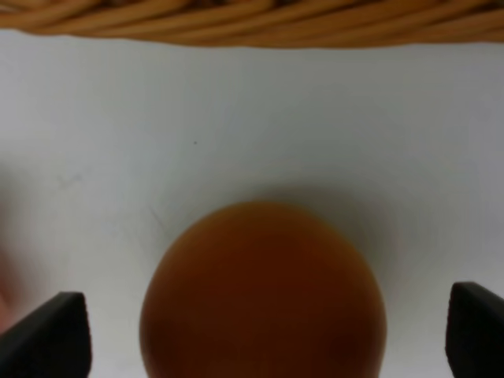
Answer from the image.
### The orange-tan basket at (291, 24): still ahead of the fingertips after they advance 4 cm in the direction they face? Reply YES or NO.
YES

